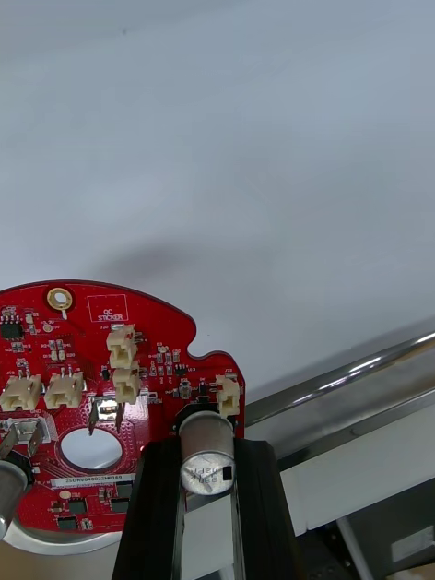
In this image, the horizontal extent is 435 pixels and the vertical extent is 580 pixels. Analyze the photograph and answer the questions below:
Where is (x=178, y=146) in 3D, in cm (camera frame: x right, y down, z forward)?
(-1.6, -6.0, 15.0)

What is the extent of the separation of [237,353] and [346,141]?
11.8 centimetres

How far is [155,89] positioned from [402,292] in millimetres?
169

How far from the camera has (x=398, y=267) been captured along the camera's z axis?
7.97 inches

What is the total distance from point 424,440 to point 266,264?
0.197 m

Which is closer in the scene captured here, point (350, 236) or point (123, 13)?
point (123, 13)

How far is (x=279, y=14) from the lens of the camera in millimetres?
143

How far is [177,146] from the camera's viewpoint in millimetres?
150

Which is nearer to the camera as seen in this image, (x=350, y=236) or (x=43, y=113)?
(x=43, y=113)

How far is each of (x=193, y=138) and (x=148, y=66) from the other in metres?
0.031

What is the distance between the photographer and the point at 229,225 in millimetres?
168

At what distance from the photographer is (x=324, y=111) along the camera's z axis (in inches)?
6.33

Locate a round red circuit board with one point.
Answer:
[135, 365]

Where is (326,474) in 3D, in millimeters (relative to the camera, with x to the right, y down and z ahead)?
(76, 128, 254)

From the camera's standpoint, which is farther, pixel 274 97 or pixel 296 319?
pixel 296 319

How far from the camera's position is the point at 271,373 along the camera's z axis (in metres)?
0.207

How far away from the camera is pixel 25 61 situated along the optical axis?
0.127 meters

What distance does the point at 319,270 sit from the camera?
190mm
